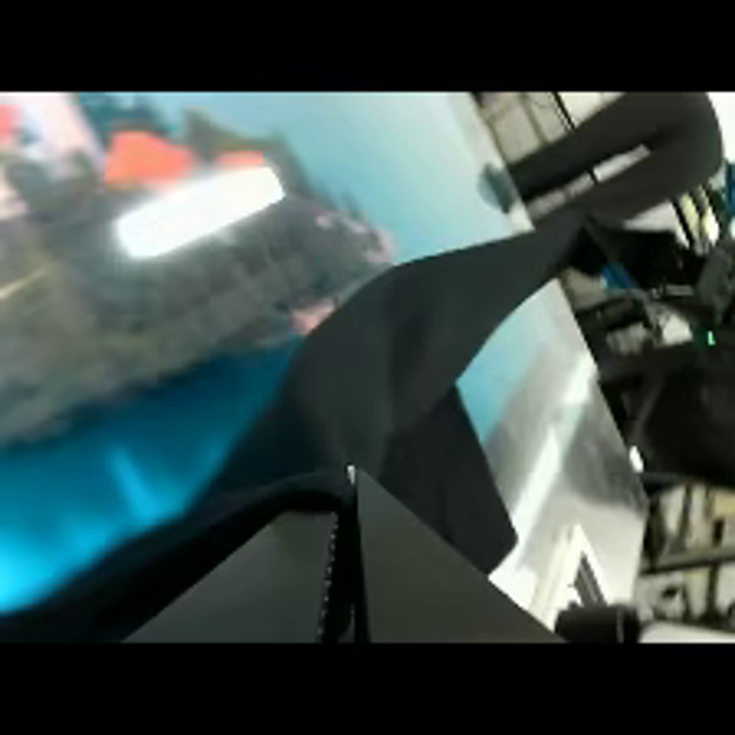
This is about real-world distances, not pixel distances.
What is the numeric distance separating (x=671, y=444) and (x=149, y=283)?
1.81 m

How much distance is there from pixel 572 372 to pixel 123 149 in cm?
81.0

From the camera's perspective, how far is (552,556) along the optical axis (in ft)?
3.09

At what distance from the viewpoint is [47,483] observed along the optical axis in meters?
0.44

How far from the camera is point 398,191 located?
90.2cm

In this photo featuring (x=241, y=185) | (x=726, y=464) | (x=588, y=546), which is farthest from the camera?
(x=726, y=464)

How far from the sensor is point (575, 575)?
3.150 feet

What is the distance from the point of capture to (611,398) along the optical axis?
6.954ft

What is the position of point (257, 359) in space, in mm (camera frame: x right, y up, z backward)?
(-66, 16, -617)

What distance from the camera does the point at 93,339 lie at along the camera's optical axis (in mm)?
496

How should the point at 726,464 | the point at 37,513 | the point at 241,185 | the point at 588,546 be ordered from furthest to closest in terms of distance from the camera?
the point at 726,464 → the point at 588,546 → the point at 241,185 → the point at 37,513

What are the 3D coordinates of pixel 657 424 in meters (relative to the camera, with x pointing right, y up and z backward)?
(0.819, -0.117, -2.048)

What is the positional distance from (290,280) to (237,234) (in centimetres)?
6.4

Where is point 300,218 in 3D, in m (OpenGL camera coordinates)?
(-0.039, 0.149, -0.724)

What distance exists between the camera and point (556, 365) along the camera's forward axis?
113.3cm

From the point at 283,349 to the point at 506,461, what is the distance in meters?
0.38

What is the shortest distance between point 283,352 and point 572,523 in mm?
556

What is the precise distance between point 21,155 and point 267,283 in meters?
0.22

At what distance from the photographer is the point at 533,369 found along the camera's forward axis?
106.0 centimetres

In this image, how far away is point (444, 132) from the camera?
41.89 inches

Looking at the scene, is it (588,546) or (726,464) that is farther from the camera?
(726,464)
